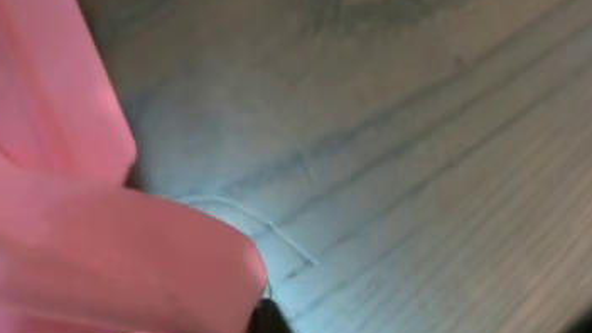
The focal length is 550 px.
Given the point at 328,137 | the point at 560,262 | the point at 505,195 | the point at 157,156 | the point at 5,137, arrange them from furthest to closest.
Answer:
1. the point at 560,262
2. the point at 505,195
3. the point at 328,137
4. the point at 157,156
5. the point at 5,137

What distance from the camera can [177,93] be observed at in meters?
0.138

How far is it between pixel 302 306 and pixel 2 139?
0.106m

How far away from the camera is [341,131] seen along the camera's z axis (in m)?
0.165

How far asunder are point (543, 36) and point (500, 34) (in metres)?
0.020

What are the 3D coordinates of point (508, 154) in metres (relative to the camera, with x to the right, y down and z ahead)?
(0.074, -0.004, 0.201)

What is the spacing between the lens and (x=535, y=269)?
22.9 cm

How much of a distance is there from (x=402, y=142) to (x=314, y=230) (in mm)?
39

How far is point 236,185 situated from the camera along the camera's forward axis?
15.5cm

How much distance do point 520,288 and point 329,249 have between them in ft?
0.315

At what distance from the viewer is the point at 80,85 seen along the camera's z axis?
4.90 inches

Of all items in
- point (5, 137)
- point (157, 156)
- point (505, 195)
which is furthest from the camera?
point (505, 195)

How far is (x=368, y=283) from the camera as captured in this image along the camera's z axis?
0.191 meters

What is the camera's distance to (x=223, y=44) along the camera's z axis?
139 mm

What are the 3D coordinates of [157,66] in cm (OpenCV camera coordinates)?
(-3.5, -2.5, 13.3)

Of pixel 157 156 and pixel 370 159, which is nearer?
pixel 157 156

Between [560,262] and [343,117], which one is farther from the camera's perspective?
[560,262]

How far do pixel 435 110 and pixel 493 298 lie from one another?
0.289 ft

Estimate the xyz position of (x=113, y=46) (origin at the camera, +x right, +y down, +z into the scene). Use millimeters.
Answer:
(-44, -29, 127)

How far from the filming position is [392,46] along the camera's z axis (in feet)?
0.535

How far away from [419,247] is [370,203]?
0.030 m

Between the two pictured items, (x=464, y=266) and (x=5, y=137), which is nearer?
(x=5, y=137)

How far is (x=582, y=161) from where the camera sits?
0.723 ft
